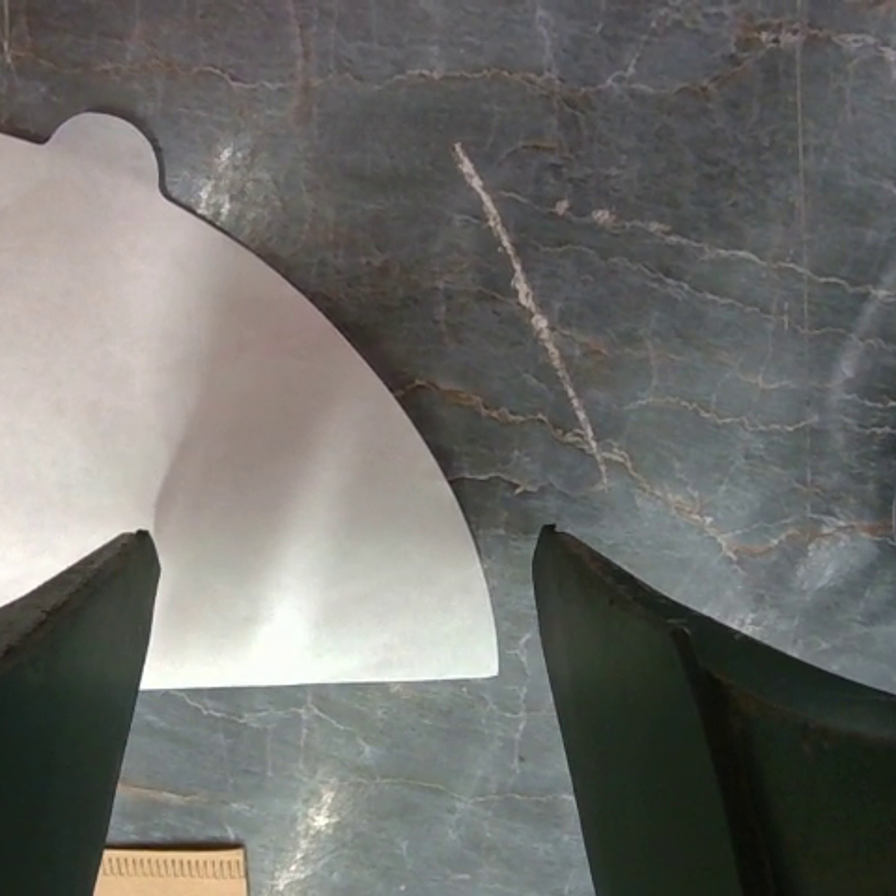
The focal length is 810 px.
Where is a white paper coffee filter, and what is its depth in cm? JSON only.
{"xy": [146, 392], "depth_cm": 15.0}
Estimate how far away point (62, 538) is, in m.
0.161
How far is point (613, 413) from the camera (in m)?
0.148
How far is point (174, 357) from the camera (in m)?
0.147
